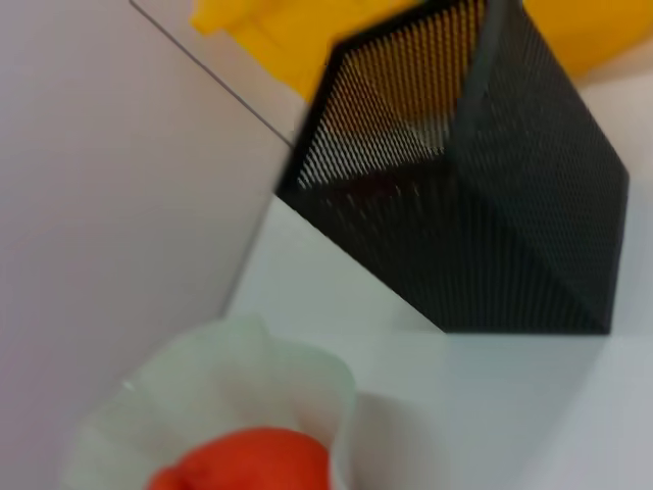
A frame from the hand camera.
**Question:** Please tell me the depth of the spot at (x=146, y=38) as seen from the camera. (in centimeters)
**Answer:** 37.6 centimetres

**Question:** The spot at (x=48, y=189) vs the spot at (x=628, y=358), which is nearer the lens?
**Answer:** the spot at (x=628, y=358)

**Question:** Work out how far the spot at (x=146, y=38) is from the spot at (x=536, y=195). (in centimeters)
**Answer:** 27.3 centimetres

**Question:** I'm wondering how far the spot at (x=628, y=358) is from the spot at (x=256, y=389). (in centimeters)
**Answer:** 15.6 centimetres

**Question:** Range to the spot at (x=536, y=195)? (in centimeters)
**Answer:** 19.3 centimetres

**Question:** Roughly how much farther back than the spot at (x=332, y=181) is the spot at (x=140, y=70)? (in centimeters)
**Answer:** 18.2 centimetres

